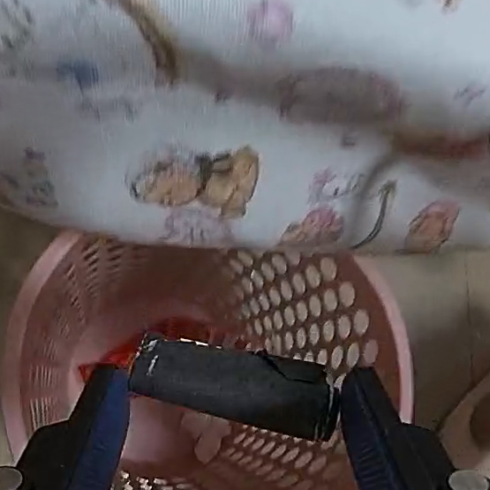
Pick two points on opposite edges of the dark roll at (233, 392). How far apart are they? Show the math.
Real size ≈ 1.7 cm
Opposite edges: (227, 420), (243, 350)
Size in pixels = √((243 - 227)² + (420 - 350)²) = 72 px
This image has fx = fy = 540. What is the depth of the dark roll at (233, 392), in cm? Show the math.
Depth = focal length × real size / size in pixels = 540 × 1.7 / 72 = 12.8 cm
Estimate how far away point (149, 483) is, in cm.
42.2
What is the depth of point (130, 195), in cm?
15.3
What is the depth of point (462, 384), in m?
0.587
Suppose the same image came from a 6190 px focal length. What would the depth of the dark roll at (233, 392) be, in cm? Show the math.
Depth = focal length × real size / size in pixels = 6190 × 1.7 / 72 = 146.2 cm
